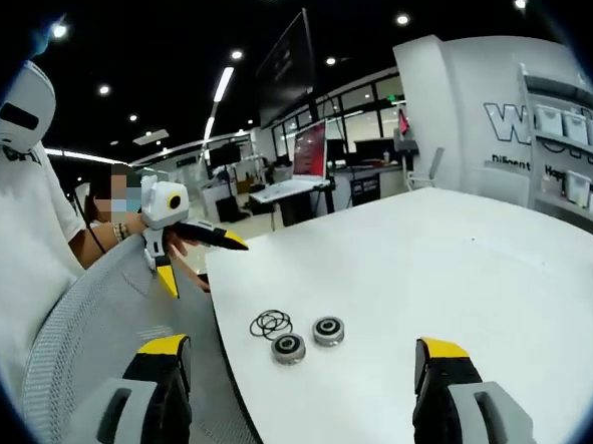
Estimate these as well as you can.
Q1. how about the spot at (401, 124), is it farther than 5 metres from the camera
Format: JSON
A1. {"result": false}

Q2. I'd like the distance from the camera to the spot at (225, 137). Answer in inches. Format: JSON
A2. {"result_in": 181.8}

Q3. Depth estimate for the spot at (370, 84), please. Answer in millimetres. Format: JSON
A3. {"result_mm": 2858}

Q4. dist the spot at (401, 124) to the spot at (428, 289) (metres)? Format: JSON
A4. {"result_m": 2.357}

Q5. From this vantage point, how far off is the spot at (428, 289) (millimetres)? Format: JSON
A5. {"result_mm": 286}

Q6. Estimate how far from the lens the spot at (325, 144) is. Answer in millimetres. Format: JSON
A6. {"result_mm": 704}

